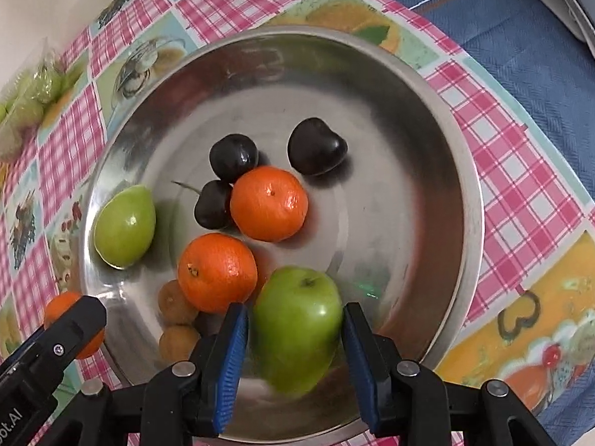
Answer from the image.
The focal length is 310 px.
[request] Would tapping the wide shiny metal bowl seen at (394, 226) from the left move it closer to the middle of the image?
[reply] No.
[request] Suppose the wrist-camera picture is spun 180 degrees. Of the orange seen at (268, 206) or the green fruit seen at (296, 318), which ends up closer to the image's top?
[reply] The green fruit.
